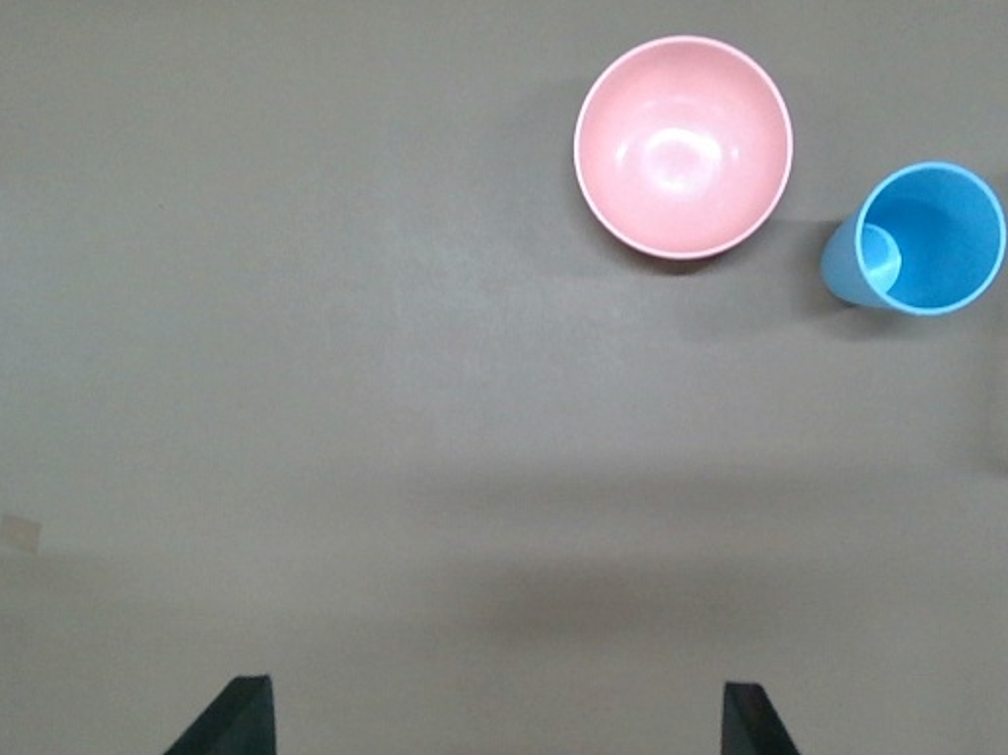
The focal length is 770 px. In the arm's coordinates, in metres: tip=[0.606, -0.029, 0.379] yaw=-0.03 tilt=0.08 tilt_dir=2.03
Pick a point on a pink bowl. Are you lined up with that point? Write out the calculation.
Pink bowl: pixel (683, 123)
Where the gripper would land: (554, 478)
Offset right in the picture: about 0.089 m
Offset up in the picture: about 0.240 m
Picture right, in the arm's axes = (cos(yaw), sin(yaw)) = (cos(-0.03), sin(-0.03)) = (1.000, -0.030)
Picture up, in the arm's axes = (-sin(yaw), cos(yaw)) = (0.030, 1.000)
Move = offset right * picture right + offset up * picture up = 0.089 * (1.000, -0.030) + 0.240 * (0.030, 1.000) = (0.096, 0.237) m
Target = tip + move = (0.606, -0.029) + (0.096, 0.237) = (0.702, 0.208) m
Distance to move = sqrt(0.096^2 + 0.237^2) = 0.256 m
Lined up (within 0.02 m)? 0.256 >= 0.02, so no
